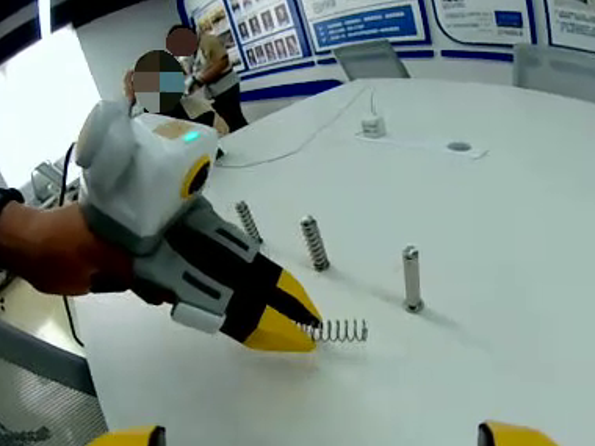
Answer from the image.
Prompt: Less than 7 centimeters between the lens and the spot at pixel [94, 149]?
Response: no

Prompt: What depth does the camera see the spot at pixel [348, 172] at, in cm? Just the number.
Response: 49.1

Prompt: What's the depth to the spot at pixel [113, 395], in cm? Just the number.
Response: 25.0

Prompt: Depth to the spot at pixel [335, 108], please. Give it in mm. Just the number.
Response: 871

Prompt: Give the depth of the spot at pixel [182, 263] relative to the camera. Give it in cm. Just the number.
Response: 18.9

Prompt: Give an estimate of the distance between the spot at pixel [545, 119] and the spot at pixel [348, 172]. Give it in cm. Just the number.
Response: 46.4

